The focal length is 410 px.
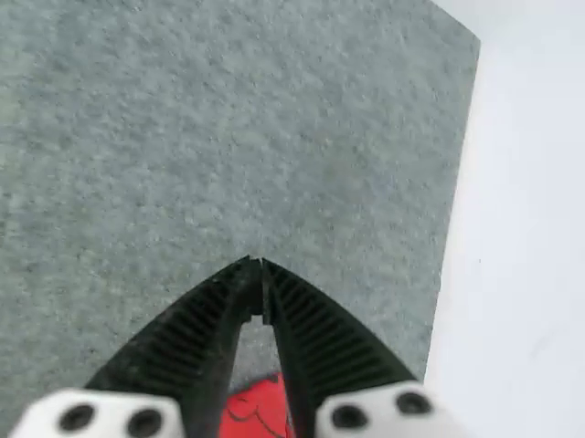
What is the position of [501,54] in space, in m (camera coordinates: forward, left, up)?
(0.436, -0.224, 0.166)

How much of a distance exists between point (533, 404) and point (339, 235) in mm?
220

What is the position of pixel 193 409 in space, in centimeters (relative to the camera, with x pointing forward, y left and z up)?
(7.8, 1.8, -3.7)

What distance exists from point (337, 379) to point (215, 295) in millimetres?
42

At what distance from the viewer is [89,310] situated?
269mm

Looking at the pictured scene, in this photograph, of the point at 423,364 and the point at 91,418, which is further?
the point at 423,364

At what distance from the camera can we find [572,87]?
1.240 ft

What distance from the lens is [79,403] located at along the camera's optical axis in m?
0.073

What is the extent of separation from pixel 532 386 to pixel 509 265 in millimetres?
106

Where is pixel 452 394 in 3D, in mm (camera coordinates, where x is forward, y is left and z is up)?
(410, -162, -179)

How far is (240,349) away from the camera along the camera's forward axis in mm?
318

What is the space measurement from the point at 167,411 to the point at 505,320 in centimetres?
39.0

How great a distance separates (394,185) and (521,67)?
0.588 ft

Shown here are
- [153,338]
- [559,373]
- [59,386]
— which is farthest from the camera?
[559,373]

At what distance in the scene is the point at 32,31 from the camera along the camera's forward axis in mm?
257

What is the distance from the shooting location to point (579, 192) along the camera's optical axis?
35.9 cm

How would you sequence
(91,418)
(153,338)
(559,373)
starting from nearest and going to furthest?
1. (91,418)
2. (153,338)
3. (559,373)

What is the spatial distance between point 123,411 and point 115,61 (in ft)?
0.864

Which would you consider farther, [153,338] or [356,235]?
[356,235]

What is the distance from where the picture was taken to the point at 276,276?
0.124 meters

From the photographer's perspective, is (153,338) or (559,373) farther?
(559,373)

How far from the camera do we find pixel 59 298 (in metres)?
0.261

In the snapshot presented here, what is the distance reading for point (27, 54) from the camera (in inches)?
10.06
